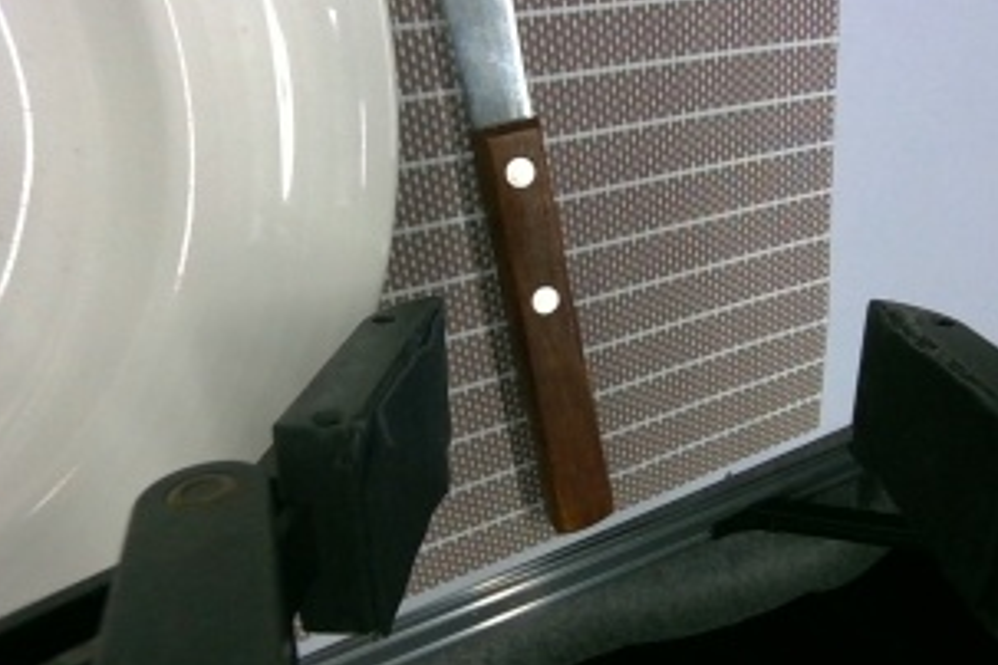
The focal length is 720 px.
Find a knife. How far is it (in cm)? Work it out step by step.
Position in the image: (541, 376)
Edges: (490, 223), (555, 210)
Apparent size = sqrt((555 - 490)**2 + (223 - 210)**2) = 66 px
True size ~ 1.3 cm
Depth = focal length * true size / apparent size = 720 * 1.3 / 66 = 14.2 cm
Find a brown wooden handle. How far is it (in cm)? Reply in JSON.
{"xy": [512, 166], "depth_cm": 13.9}
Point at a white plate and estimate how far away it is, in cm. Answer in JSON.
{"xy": [149, 126], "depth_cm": 9.9}
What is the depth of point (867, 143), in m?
0.19
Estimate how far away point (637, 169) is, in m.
0.16
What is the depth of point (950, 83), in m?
0.20
